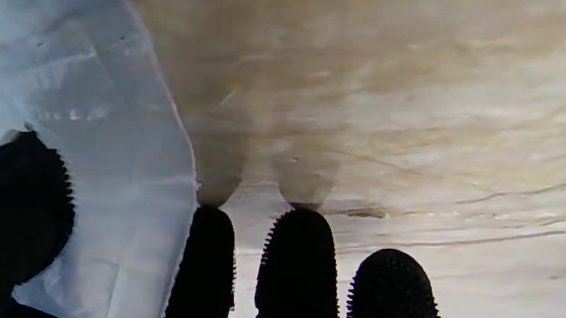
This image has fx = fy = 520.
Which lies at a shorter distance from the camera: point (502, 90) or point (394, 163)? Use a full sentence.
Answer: Of point (502, 90) and point (394, 163), nearest the camera position is point (502, 90).
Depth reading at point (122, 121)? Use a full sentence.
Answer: The camera sees point (122, 121) at a depth of 3.8 inches.
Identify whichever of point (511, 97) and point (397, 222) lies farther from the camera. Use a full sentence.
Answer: In terms of distance to the camera, between point (511, 97) and point (397, 222) the larger belongs to point (397, 222).
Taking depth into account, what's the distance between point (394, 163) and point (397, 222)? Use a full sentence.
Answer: A string stretched from point (394, 163) to point (397, 222) would measure 1.5 inches.
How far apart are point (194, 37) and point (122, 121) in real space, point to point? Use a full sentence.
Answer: The direct distance between point (194, 37) and point (122, 121) works out to 1.0 inches.
